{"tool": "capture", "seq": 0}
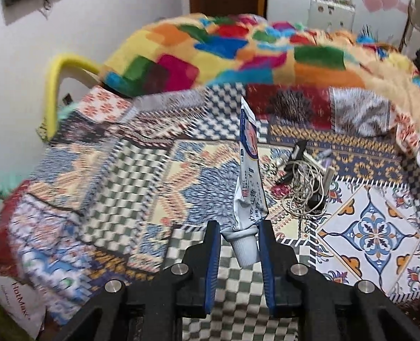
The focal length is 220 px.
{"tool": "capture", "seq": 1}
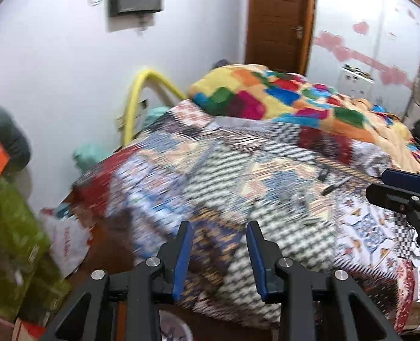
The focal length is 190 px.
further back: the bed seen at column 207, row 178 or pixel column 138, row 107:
Pixel column 138, row 107.
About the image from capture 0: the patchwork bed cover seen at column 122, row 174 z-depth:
383 mm.
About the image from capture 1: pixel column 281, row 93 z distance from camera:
756 mm.
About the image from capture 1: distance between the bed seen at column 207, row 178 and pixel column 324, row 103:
765 mm.
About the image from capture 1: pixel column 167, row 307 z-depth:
583 mm.
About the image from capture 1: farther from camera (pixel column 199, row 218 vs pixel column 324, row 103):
Pixel column 324, row 103.
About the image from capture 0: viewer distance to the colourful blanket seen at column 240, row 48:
615 mm.
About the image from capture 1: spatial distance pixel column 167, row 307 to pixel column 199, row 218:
520 mm.
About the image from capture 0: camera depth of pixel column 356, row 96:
411 mm.
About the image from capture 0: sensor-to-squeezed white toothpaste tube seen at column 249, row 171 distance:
129 mm.
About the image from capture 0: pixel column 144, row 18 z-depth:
1587 mm.
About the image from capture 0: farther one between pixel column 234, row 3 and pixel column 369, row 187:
Pixel column 234, row 3.
